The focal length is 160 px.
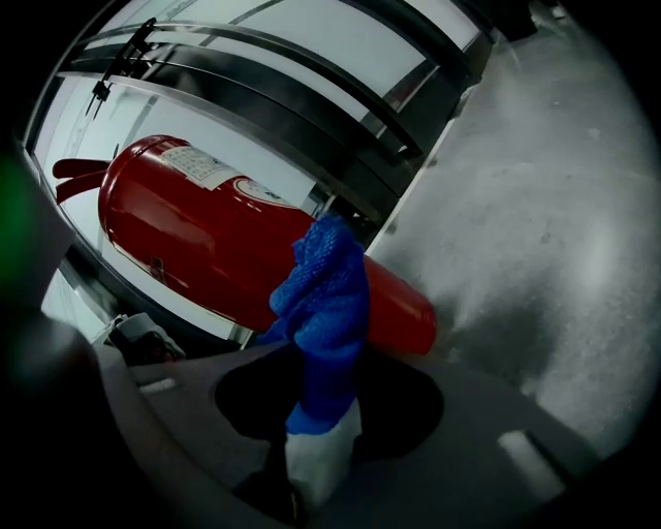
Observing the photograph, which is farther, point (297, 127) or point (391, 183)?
point (391, 183)

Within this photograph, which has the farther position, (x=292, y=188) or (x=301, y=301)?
(x=292, y=188)

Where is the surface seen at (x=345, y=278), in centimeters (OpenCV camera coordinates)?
(0.8, 0.9, 9.3)

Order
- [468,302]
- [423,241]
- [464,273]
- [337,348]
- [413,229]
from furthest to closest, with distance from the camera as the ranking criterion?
[413,229] → [423,241] → [464,273] → [468,302] → [337,348]

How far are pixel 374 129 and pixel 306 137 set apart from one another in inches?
7.87

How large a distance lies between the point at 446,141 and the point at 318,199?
460 millimetres

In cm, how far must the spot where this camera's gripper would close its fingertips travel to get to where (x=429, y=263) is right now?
23.4

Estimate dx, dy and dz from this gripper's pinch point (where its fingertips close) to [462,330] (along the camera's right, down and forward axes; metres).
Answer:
(0.170, 0.030, 0.047)

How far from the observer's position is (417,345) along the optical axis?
0.162m

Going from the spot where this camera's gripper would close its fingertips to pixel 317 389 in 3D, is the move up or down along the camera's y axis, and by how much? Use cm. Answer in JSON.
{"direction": "down", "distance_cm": 3.0}

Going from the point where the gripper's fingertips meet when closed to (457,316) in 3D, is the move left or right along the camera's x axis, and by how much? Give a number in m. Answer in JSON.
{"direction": "right", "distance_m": 0.172}

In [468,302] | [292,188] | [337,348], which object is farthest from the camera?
[292,188]

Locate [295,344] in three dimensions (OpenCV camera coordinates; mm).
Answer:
(-23, 51, 90)

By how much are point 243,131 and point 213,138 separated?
0.144 m

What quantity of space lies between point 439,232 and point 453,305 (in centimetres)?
14.5

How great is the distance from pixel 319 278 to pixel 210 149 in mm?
464

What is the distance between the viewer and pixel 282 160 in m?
0.339

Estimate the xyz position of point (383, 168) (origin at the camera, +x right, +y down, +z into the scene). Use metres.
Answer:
(0.147, -0.273, 0.394)

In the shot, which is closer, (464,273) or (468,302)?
(468,302)

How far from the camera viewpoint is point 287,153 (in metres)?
0.261

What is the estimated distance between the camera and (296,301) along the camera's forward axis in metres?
0.096

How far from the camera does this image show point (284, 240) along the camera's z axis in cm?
10.7

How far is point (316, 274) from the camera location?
93 mm

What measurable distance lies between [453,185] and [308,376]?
41.8 centimetres

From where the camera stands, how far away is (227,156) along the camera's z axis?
0.985 ft

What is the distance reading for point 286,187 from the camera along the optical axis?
1.188ft

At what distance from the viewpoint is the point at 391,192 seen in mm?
421
